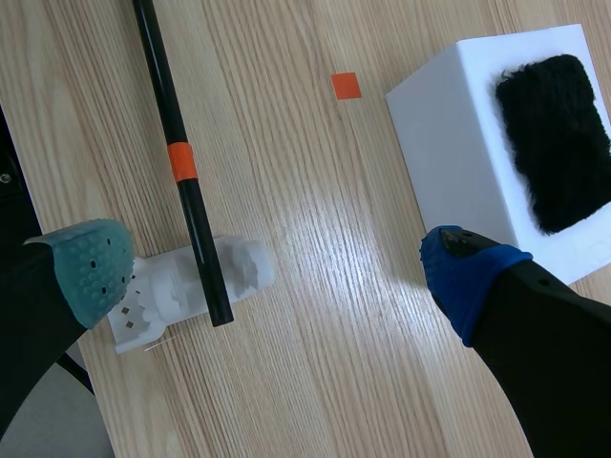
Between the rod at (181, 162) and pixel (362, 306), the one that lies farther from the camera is pixel (362, 306).
